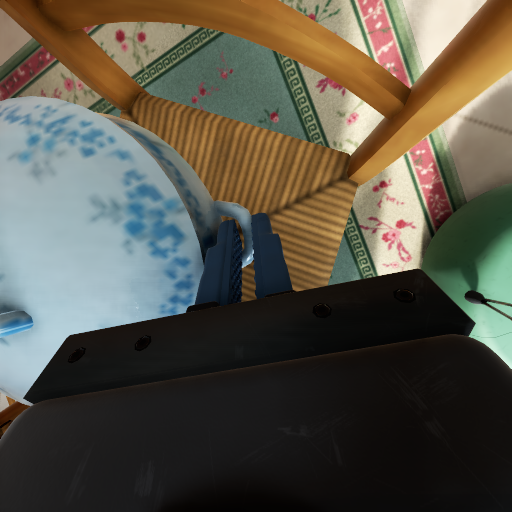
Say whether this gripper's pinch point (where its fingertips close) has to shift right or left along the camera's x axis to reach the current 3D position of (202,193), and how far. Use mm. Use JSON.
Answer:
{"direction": "left", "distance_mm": 29}

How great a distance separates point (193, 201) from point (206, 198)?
14mm

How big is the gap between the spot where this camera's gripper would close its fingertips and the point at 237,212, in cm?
1.3

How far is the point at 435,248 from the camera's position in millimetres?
648

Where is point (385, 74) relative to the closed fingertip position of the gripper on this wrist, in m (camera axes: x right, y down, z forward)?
(0.101, -0.115, 0.014)

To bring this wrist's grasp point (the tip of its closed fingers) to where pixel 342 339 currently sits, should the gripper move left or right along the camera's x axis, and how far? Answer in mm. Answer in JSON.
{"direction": "right", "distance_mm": 26}

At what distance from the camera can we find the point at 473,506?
0.030 metres

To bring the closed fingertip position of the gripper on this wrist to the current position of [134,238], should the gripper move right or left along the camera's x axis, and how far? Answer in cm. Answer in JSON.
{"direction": "left", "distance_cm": 5.4}

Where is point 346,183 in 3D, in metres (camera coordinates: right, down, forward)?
(0.117, -0.094, 0.294)

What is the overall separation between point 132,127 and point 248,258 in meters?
0.111

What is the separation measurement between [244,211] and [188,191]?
0.036m

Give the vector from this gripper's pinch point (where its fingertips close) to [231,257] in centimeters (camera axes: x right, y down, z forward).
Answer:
(-0.6, 1.8, -3.9)

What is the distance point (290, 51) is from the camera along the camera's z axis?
18.2cm

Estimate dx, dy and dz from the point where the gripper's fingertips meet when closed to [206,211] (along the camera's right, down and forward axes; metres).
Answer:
(-0.025, -0.011, -0.006)

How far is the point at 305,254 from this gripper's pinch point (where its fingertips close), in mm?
187

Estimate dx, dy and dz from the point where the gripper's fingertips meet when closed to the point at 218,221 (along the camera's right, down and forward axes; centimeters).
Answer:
(-1.9, -0.6, 0.2)

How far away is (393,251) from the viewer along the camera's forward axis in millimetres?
724

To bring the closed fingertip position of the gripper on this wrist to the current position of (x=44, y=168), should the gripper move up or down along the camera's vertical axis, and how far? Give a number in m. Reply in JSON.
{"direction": "up", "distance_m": 0.025}

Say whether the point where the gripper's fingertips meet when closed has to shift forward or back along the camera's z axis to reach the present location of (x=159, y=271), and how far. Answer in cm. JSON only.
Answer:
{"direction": "back", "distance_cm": 3.4}

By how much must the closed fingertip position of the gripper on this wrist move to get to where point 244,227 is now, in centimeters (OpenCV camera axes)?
(-0.1, -0.1, -0.7)
